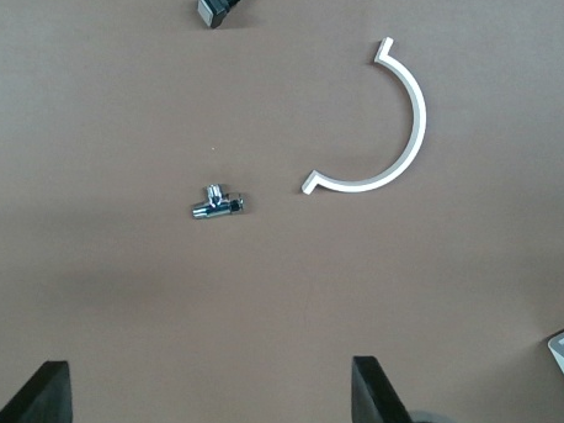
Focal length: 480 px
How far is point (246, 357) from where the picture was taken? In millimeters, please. 618 mm.
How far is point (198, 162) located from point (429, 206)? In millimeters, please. 280 mm.
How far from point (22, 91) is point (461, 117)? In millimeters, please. 515 mm.
